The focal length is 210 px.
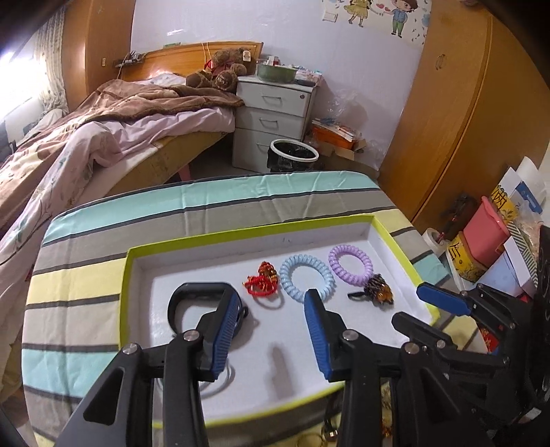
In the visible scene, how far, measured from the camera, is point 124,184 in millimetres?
534

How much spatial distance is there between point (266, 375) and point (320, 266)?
11.8 centimetres

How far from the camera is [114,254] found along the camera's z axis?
0.190 meters

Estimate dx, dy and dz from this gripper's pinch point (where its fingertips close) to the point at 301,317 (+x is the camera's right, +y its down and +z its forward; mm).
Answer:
(26, 34, 49)

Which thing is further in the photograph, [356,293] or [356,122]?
[356,122]

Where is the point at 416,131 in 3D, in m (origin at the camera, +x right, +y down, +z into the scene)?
(0.787, -0.598, 0.848)

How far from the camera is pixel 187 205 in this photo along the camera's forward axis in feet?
0.828

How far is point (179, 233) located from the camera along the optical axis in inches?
8.82

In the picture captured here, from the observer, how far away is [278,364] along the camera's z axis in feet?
0.487

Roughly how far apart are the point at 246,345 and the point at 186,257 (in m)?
0.101

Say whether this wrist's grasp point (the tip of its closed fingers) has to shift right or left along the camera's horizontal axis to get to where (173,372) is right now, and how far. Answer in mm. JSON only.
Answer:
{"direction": "left", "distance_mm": 33}

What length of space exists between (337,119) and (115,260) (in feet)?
4.891

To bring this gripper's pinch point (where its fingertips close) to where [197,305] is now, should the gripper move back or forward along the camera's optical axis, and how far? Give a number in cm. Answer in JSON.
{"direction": "forward", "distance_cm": 4.1}

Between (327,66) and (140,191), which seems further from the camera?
(327,66)

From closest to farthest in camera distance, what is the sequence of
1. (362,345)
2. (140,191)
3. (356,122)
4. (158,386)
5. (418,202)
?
(362,345), (158,386), (140,191), (418,202), (356,122)

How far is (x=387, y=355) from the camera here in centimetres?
6.7

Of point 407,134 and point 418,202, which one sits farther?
point 407,134

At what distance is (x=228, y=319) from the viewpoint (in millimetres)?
96

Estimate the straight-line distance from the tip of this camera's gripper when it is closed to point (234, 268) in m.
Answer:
0.083

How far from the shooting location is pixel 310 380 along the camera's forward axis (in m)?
0.142

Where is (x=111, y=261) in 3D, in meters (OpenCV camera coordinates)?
(-0.179, 0.023, 0.184)

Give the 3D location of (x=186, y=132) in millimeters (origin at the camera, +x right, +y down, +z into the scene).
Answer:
(-354, -443, 737)

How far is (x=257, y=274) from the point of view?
20.3 centimetres

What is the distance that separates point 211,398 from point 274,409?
5.3cm

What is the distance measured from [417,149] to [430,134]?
13.4 centimetres

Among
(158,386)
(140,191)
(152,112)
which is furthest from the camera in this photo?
(152,112)

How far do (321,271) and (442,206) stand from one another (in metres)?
0.861
